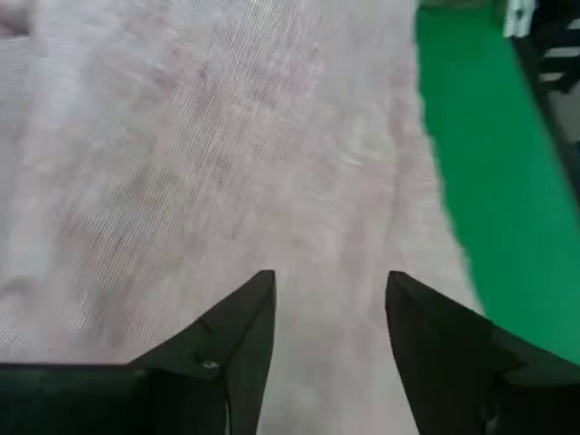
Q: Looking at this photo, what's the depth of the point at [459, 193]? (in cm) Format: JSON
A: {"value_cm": 28.3}
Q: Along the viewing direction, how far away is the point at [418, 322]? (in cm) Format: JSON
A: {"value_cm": 8.2}
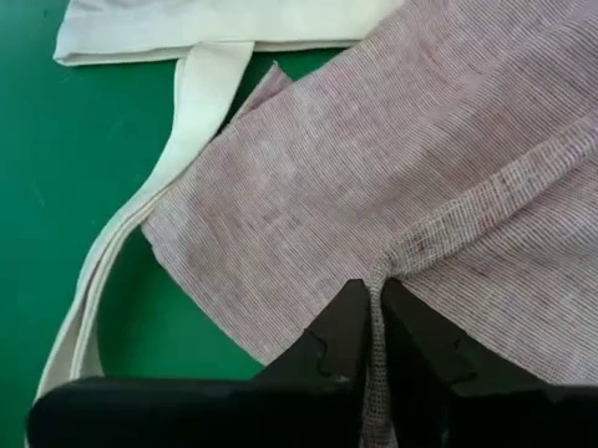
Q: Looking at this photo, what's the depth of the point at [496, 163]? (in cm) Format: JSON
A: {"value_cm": 13.9}
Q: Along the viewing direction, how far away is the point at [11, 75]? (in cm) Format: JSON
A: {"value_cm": 22.3}
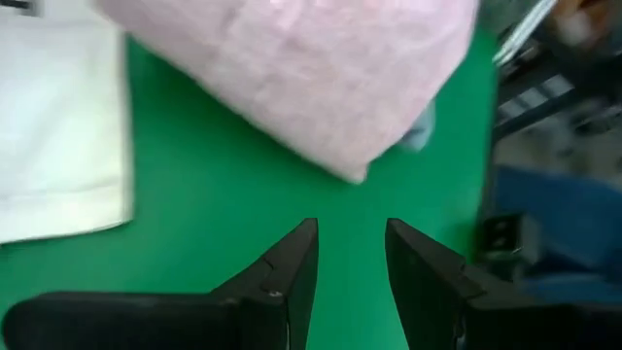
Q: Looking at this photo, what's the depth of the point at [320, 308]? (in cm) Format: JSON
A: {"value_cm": 24.5}
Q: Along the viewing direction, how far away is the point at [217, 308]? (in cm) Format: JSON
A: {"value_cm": 3.5}
